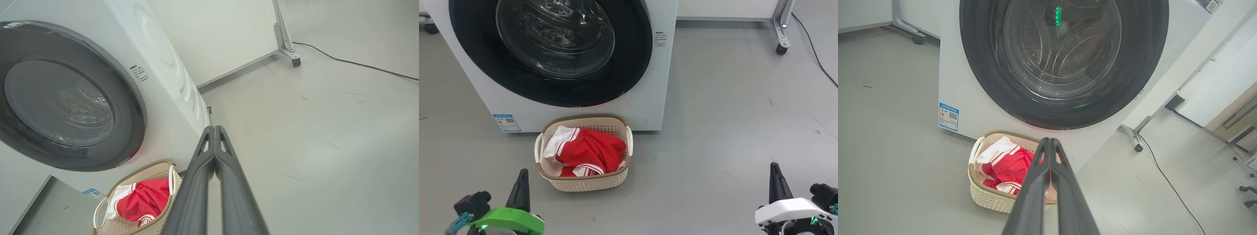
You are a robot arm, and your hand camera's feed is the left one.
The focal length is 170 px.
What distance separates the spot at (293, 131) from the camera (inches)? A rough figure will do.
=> 25 in
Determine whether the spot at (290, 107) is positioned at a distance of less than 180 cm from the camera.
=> yes
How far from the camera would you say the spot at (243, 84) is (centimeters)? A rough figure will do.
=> 107 cm
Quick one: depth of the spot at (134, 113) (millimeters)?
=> 451 mm
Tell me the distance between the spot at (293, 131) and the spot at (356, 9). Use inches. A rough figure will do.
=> 49 in
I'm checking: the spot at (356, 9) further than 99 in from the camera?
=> no
